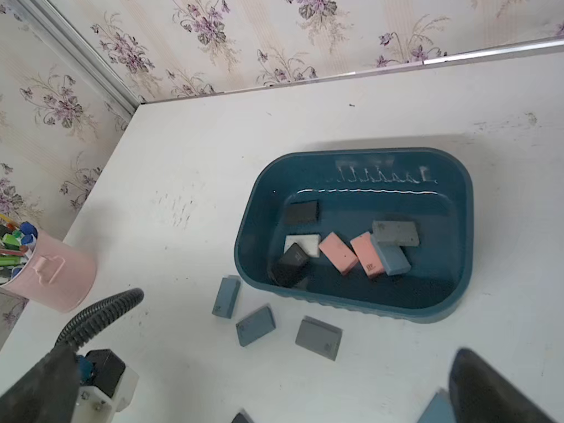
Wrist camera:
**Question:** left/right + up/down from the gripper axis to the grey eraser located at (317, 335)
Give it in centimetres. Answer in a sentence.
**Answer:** Aligning the claw with the grey eraser located at (317, 335) in the gripper frame takes 6.2 cm right and 24.6 cm down.

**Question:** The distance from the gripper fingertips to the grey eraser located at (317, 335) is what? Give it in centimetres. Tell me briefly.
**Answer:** Around 33.1 cm, I'd say.

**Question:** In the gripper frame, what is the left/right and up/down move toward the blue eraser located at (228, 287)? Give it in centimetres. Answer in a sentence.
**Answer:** It's 3.8 cm left and 26.6 cm down in the gripper's frame.

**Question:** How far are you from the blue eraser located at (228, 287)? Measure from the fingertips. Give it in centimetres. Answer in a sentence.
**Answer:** It's 40.0 cm.

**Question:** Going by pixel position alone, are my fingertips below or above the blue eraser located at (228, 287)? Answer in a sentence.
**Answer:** In the image, the fingertips are below the blue eraser located at (228, 287).

